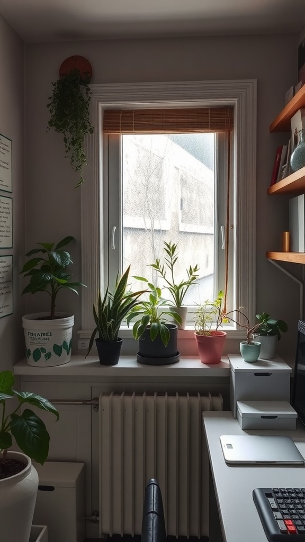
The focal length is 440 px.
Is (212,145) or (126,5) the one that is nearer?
(126,5)

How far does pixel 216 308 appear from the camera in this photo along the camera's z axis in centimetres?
243

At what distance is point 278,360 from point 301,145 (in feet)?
3.44

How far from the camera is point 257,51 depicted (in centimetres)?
230

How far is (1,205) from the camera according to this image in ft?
6.91

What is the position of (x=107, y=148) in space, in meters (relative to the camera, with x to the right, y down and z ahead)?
(-0.26, -0.70, 2.49)

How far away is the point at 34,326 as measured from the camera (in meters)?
2.17

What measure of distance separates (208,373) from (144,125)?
1392 millimetres

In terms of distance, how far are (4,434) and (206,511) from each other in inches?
45.6

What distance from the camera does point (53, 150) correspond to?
7.87 feet

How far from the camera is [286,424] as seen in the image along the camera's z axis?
1878 mm

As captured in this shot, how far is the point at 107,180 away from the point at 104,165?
3.5 inches

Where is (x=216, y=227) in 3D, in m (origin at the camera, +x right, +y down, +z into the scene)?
(0.37, -0.25, 2.48)

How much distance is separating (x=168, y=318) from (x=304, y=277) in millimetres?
772

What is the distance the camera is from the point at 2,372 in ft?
5.72

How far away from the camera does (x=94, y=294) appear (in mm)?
2400

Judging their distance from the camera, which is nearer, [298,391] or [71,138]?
[298,391]

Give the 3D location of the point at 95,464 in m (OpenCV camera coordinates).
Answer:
(-0.31, 1.06, 2.38)

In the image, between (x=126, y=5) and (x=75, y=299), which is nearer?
(x=126, y=5)

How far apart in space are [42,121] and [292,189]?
1383 millimetres

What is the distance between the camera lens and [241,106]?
2.30 m
